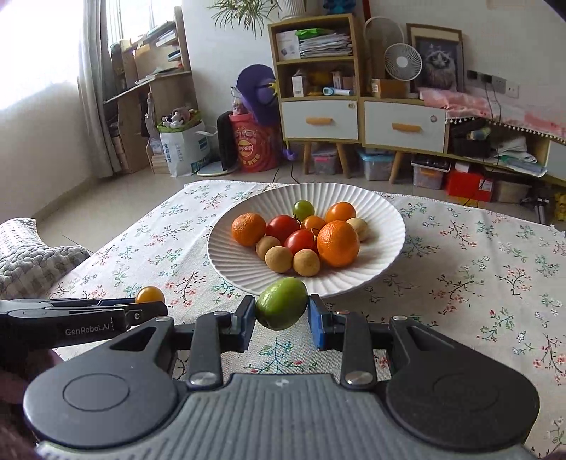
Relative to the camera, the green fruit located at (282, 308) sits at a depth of thirteen centimetres.
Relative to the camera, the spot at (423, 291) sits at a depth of twenty-three centimetres.
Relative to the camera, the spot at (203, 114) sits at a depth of one hundred sixty-two centimetres.
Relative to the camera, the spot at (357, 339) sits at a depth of eight centimetres.
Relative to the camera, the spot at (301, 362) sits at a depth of nineteen centimetres.
